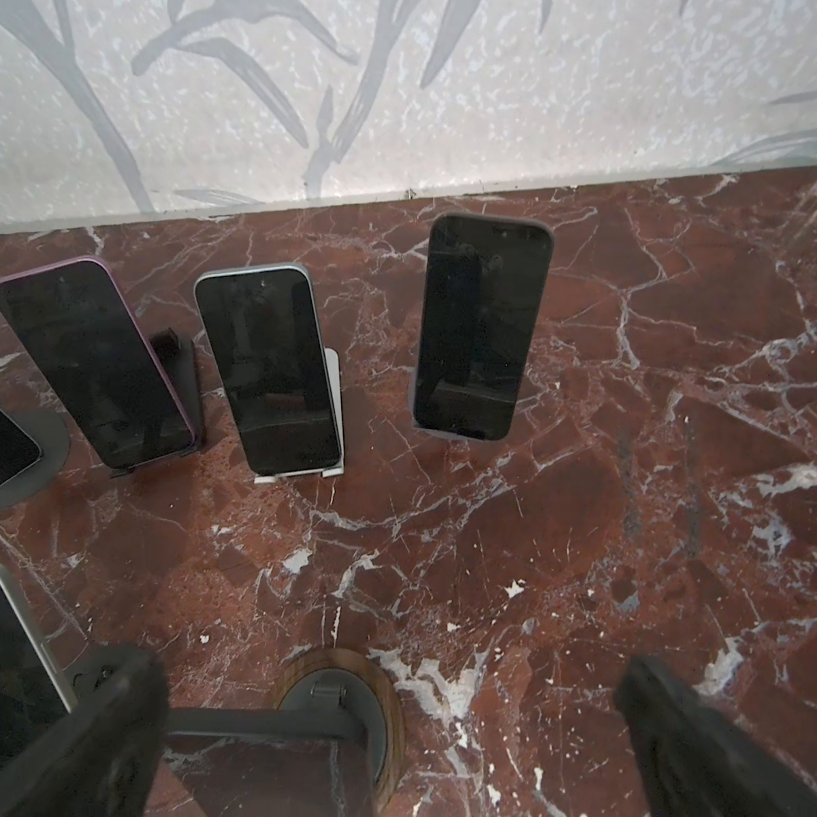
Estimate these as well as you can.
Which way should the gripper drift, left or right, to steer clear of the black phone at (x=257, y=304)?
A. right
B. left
A
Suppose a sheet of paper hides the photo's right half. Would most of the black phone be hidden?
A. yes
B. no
B
